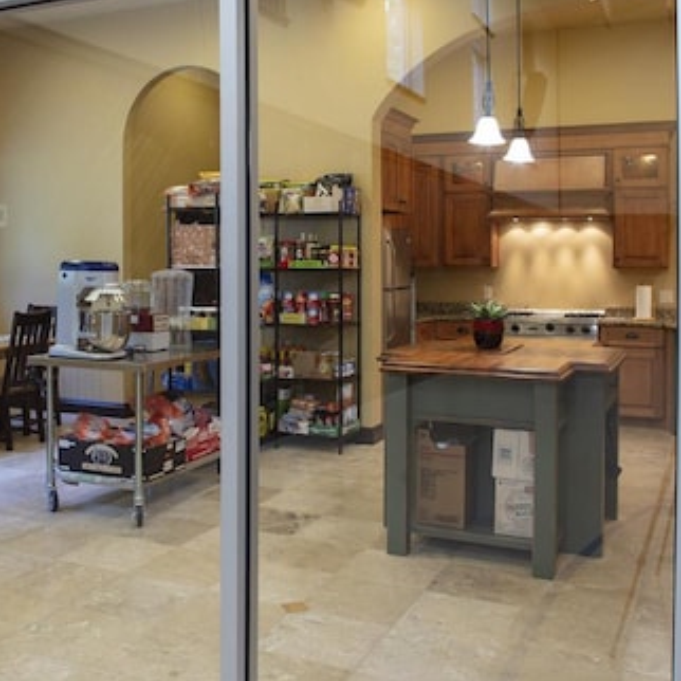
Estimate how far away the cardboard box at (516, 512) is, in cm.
383.6
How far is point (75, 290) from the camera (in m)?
3.217
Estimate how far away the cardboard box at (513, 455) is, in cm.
384.0
